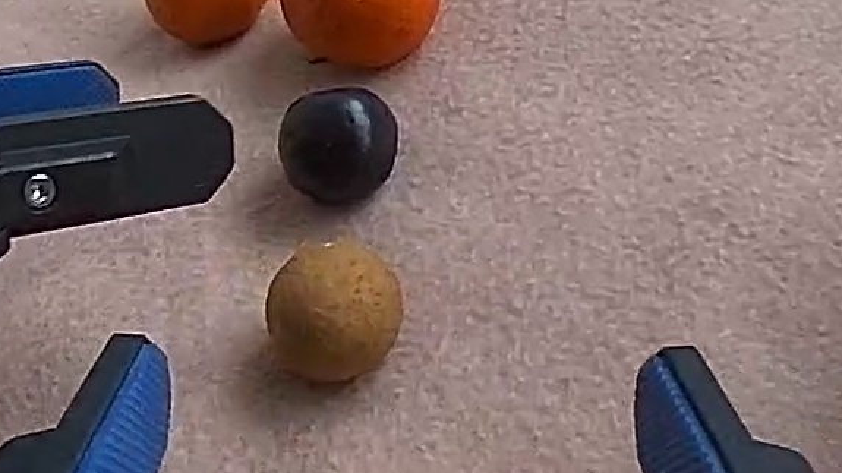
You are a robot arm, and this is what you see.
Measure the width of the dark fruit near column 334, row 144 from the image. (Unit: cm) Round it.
3 cm

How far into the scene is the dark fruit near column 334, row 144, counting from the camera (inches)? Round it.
8 in

